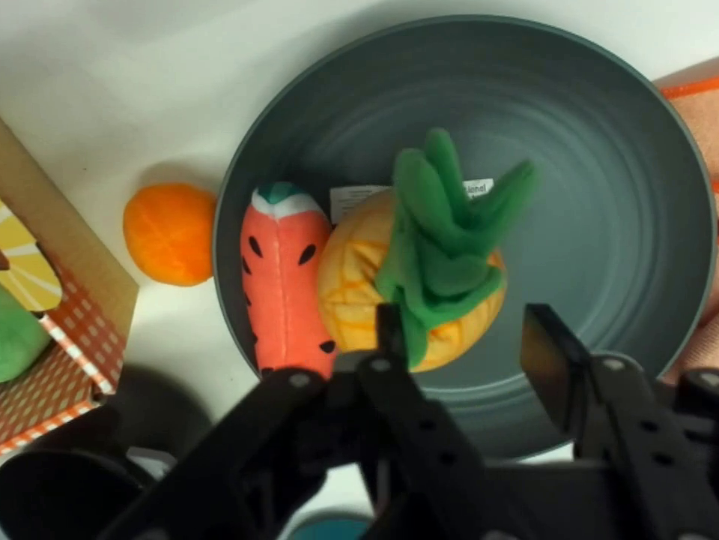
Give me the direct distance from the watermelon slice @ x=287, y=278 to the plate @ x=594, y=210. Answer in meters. 0.17 m
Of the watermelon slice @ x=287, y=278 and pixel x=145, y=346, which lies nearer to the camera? The watermelon slice @ x=287, y=278
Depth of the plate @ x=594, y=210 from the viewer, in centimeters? 29 cm
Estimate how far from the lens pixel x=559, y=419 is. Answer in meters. 0.14 m
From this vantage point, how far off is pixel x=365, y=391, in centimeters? 12 cm
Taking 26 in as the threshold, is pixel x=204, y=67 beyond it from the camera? No
